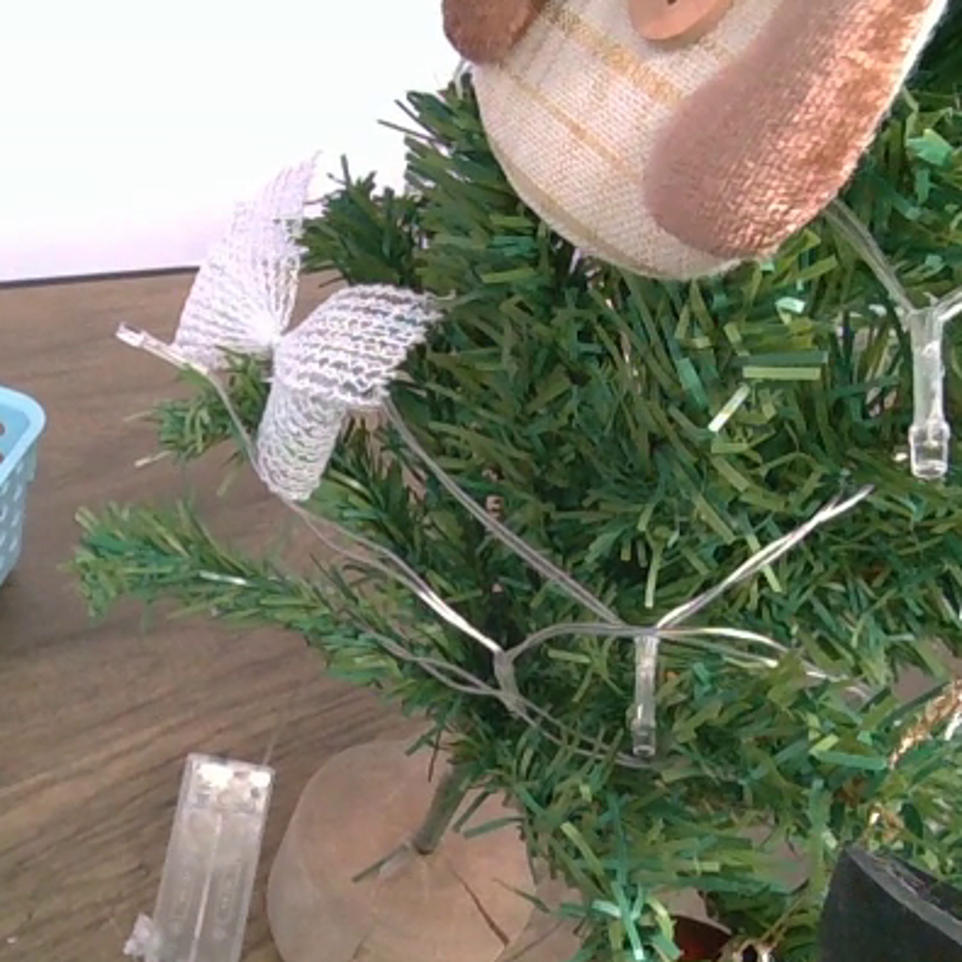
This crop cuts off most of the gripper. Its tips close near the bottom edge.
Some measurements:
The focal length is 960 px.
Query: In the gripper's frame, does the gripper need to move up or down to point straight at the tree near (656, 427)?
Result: up
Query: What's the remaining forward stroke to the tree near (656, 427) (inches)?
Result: 3.5
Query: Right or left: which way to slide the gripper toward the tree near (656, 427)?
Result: right
